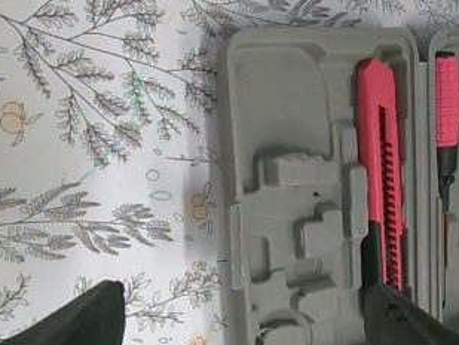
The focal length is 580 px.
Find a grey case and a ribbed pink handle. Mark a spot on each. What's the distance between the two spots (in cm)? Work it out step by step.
Grey case: pixel (297, 180), depth ≈ 30.4 cm
Ribbed pink handle: pixel (446, 66), depth ≈ 33.8 cm
Difference in the image plane ≈ 11.4 cm
Depth difference = 33.8 - 30.4 = 3.4 cm
Distance = √(difference in the image plane² + depth difference²) = √(11.4² + 3.4²) = 11.9 cm
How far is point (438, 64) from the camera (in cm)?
33.6
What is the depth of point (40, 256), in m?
0.268
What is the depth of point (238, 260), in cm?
27.7
